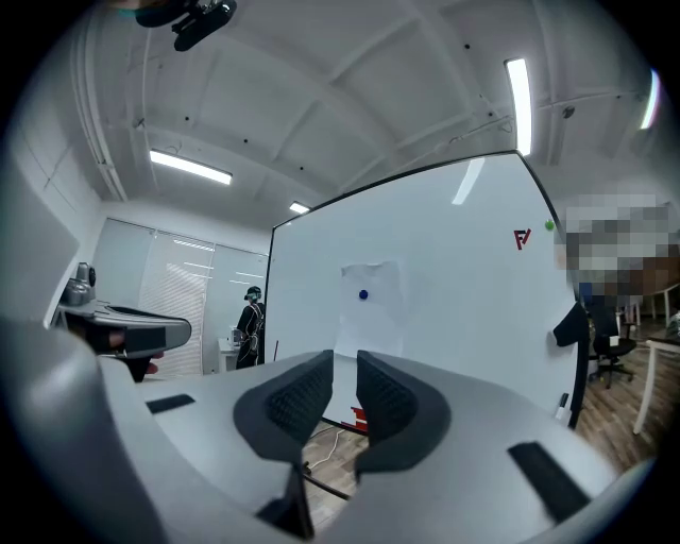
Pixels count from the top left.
What's the camera depth reading for the paper at (371, 308)?
Around 49.3 cm.
how far away is pixel (264, 286) from the camera in this shot
Roughly 314.5 cm from the viewpoint.
distance from camera to pixel (418, 194)?
It's about 48.8 cm away.
What's the range from the camera to pixel (267, 138)?
Somewhere near 203.5 cm.
Pixel (490, 254) from the paper at (371, 308), distance?
It's about 38.1 cm.
does pixel (298, 221) exceed 43 cm in distance from the camera
(yes/no)
Yes
What's the camera's distance to pixel (490, 254)?
Maybe 34.1 cm.
depth from camera for pixel (341, 166)
I'd estimate 274.3 cm.
